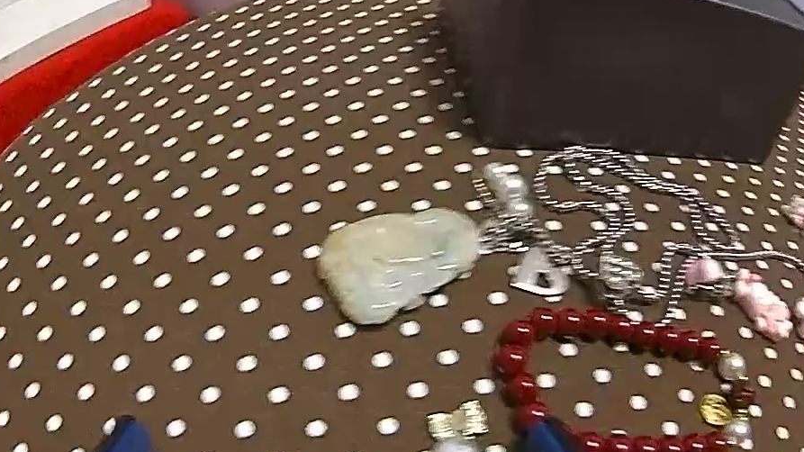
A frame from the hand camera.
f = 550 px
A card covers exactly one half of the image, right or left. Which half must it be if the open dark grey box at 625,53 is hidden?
right
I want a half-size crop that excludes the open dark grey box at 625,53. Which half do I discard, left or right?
right
